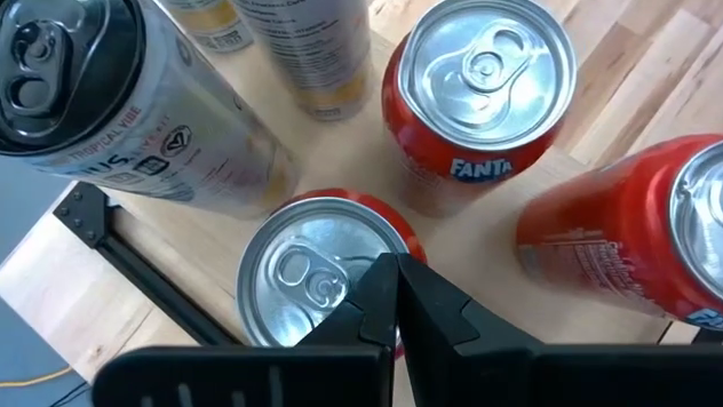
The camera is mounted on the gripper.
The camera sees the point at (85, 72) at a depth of 3 inches.
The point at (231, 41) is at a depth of 10 inches.
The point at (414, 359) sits 3 inches from the camera.
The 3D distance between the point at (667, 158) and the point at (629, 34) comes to 14 inches.
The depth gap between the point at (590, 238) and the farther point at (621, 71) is 10 inches.
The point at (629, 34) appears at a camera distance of 15 inches.
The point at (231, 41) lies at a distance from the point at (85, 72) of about 7 inches.
